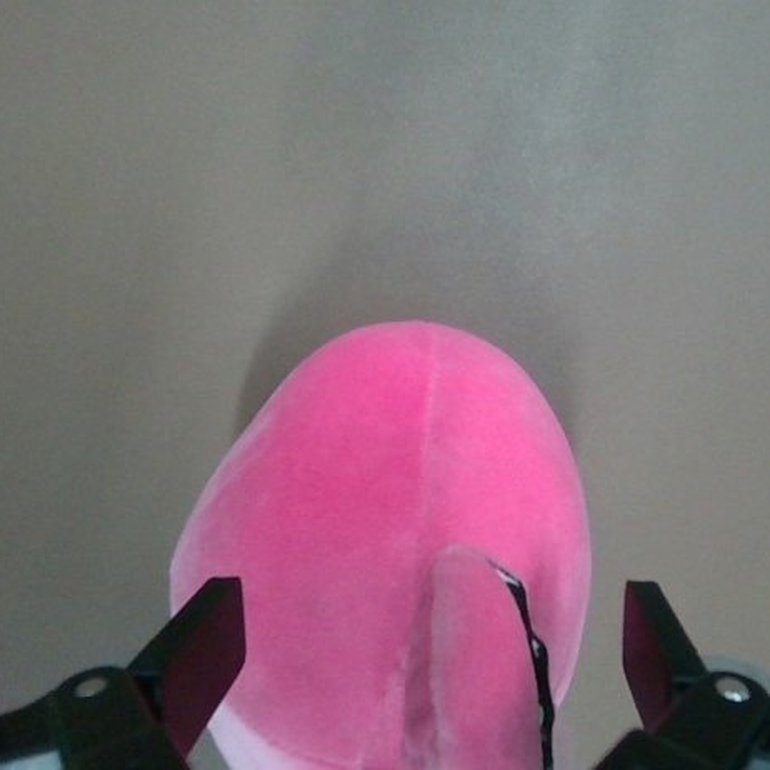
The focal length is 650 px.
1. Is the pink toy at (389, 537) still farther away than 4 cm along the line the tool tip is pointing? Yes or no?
no
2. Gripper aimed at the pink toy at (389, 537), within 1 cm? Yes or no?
no
